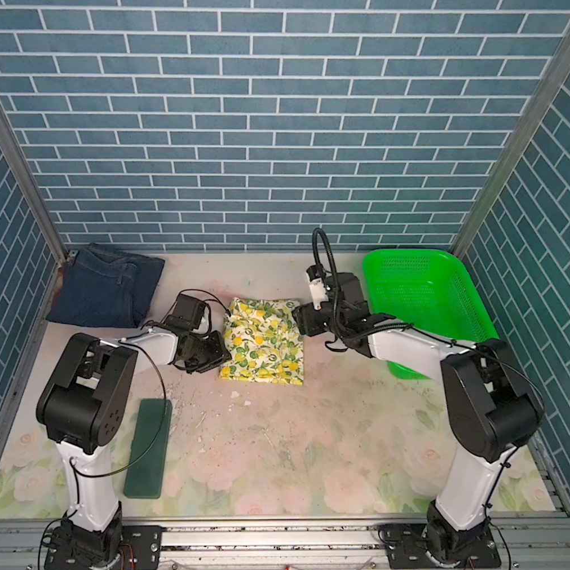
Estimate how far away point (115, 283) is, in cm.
107.1
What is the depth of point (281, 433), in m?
0.895
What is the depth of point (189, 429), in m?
0.900
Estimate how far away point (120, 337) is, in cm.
59.1
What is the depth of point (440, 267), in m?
1.119
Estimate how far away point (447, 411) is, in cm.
54.8
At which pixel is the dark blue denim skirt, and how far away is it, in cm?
(102, 285), 107.6 cm
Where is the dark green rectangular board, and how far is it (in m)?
(145, 477), 0.811 m
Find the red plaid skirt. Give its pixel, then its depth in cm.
(62, 271), 112.3 cm
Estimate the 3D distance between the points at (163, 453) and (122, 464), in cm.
8.8
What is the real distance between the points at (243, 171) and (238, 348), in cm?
45.0
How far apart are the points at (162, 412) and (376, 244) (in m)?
0.796
